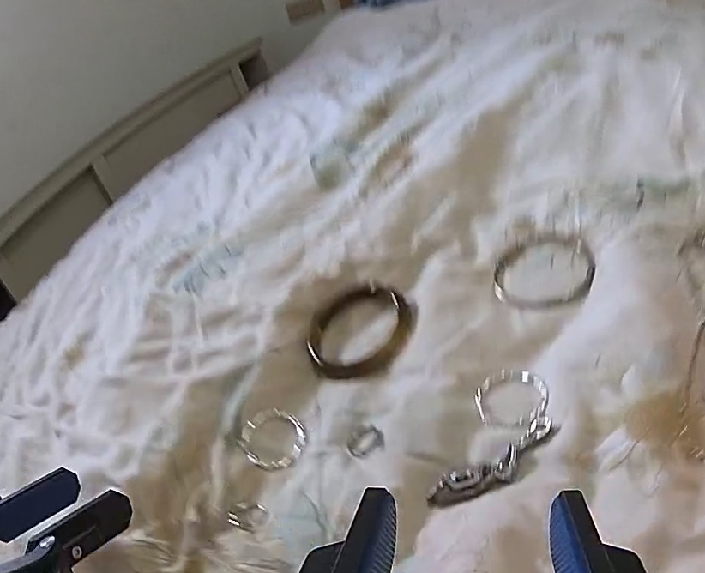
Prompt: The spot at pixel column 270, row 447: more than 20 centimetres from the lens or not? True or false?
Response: true

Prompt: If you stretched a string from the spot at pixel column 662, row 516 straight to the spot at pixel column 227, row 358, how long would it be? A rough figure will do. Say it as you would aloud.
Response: thirty centimetres

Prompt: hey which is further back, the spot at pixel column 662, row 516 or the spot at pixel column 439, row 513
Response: the spot at pixel column 439, row 513

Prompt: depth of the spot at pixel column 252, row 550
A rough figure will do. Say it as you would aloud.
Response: twenty-five centimetres

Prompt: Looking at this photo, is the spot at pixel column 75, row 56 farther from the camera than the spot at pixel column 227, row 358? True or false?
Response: true

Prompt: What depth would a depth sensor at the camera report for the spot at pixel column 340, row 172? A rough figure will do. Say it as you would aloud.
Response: sixty centimetres

